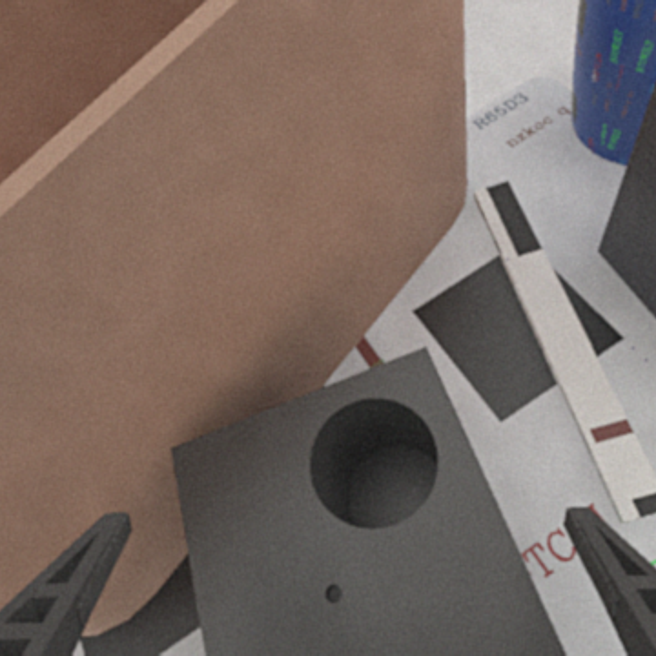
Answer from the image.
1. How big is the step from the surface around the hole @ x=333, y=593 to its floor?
Approximately 0.6 centimeters.
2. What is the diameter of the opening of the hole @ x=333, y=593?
Approximately 0.5 centimeters.
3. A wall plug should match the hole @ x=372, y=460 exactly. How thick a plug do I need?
Approximately 4.2 centimeters.
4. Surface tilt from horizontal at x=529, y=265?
Approximately 0 deg.
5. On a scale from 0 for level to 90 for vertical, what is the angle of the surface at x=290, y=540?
Approximately 0 deg.
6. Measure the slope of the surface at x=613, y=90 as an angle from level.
Approximately 86 deg.
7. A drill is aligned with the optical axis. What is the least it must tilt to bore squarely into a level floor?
Approximately 30 deg.
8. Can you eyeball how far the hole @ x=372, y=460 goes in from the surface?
Approximately 6.5 centimeters.
